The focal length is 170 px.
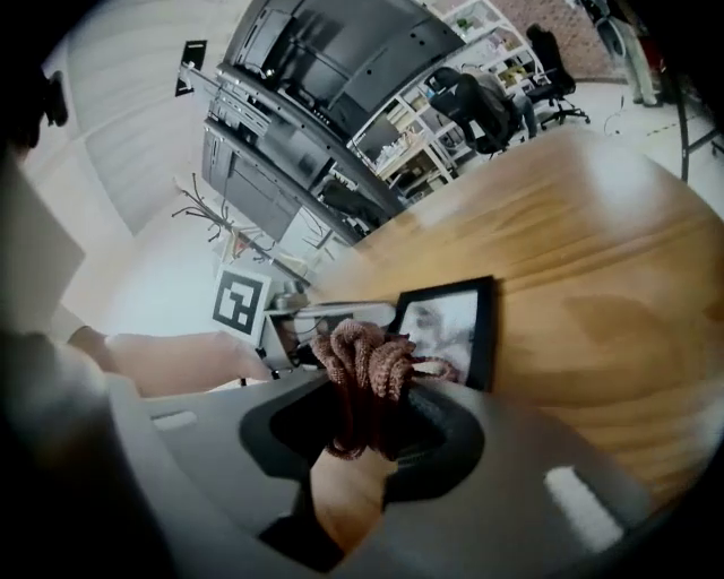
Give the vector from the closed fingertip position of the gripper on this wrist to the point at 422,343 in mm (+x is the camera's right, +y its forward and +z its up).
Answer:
(64, 52, -1)

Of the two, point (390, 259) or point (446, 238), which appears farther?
point (390, 259)

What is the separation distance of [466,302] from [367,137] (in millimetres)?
3011

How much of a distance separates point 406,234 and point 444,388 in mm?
321

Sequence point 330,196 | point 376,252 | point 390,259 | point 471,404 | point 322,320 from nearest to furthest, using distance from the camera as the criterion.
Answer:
point 471,404 → point 322,320 → point 390,259 → point 376,252 → point 330,196

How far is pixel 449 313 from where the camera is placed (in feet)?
0.505

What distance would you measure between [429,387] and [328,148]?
518 millimetres

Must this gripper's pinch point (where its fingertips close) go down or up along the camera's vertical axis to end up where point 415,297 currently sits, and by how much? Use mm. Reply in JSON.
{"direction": "up", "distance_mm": 41}

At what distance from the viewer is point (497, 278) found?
140mm

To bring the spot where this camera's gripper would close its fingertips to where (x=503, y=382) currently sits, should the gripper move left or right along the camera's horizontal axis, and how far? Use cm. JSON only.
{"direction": "right", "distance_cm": 10.5}

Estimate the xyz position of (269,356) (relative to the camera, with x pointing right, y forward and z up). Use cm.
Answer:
(-8.7, 13.9, -6.3)

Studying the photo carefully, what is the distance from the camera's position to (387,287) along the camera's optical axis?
0.281 meters

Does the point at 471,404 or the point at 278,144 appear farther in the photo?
the point at 278,144

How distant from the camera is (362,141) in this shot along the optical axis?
216.6cm

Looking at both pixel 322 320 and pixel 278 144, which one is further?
pixel 278 144

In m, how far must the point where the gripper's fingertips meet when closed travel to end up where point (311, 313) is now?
0.068

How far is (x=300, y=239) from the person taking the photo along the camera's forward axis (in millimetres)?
2074

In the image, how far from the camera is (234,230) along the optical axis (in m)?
0.853

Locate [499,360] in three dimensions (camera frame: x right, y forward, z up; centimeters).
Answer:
(10.1, 10.3, -5.4)

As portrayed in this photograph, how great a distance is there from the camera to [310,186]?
571 mm

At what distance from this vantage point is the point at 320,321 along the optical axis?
0.153 metres

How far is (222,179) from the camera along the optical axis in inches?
26.45

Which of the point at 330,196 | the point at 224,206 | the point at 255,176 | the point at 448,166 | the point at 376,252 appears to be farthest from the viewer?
the point at 448,166

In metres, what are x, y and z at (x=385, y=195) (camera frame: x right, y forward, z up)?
(0.059, 0.444, 0.261)

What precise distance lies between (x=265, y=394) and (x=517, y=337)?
0.536ft

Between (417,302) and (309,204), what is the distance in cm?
51.4

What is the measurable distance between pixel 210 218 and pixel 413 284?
121.1cm
